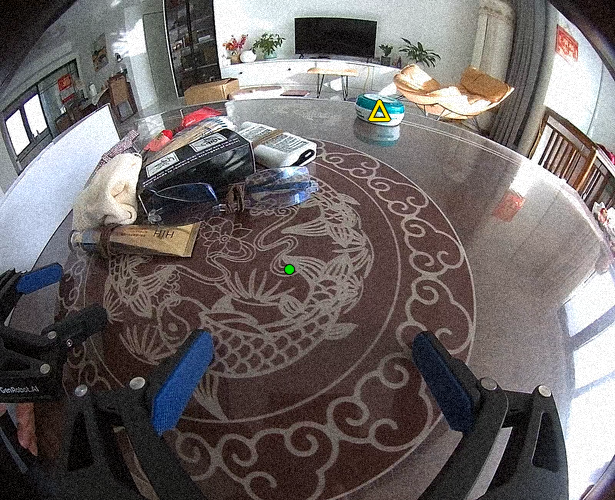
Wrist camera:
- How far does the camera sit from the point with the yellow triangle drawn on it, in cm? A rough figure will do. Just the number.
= 27
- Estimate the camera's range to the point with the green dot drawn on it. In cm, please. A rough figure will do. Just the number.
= 14
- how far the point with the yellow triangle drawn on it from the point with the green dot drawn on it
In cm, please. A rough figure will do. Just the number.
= 27
